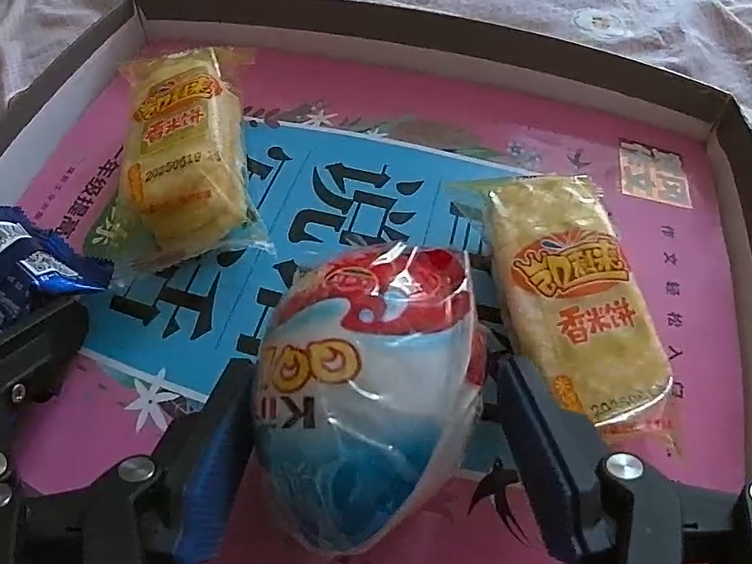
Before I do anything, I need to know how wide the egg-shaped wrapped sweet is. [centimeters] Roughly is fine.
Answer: about 5 cm
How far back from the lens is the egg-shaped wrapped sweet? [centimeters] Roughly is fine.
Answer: about 9 cm
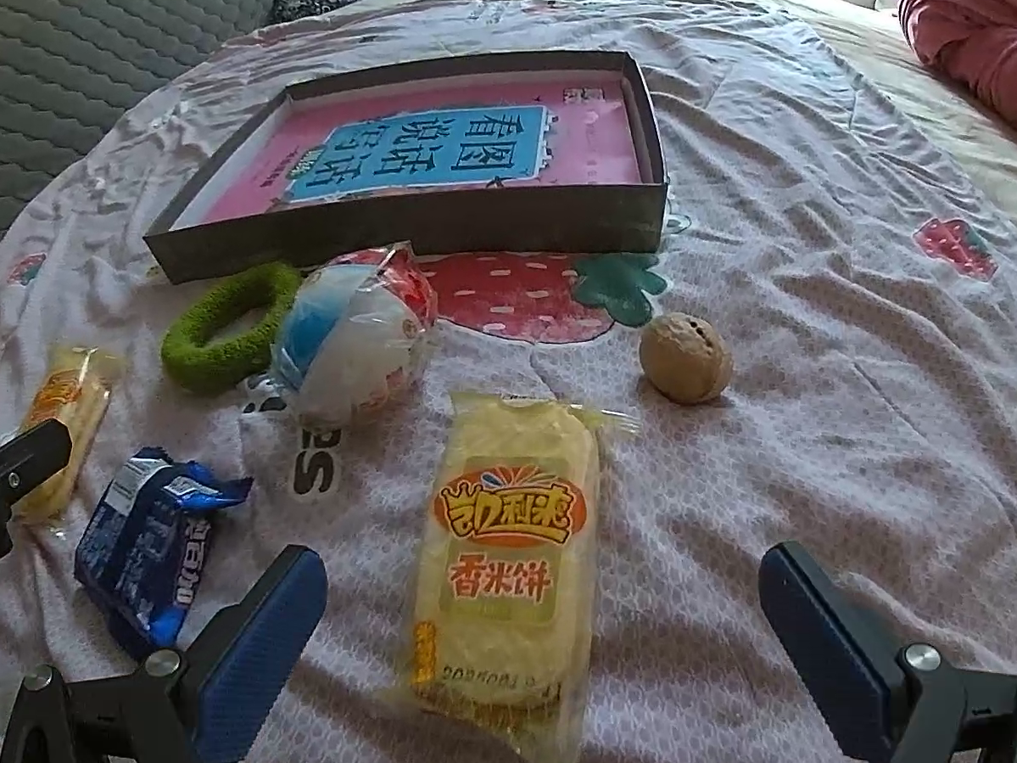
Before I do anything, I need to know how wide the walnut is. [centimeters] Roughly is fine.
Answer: about 3 cm
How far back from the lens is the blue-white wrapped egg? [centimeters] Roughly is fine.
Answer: about 14 cm
